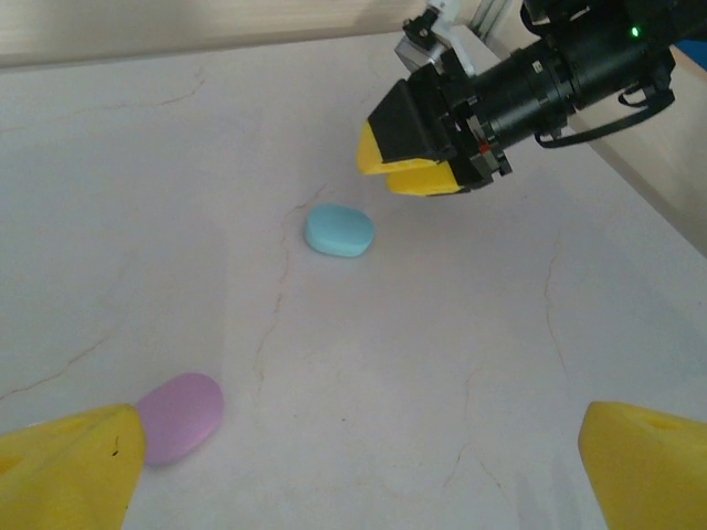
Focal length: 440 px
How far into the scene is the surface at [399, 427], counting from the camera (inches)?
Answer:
~12.5 in
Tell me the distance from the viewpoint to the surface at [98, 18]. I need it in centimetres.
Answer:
~42.1 cm
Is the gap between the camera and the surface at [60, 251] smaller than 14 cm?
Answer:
no
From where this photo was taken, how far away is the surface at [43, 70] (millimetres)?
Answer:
~402 mm
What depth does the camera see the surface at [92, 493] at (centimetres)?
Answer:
~7.7 cm
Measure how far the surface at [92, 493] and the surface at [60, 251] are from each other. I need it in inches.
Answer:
~11.6 in
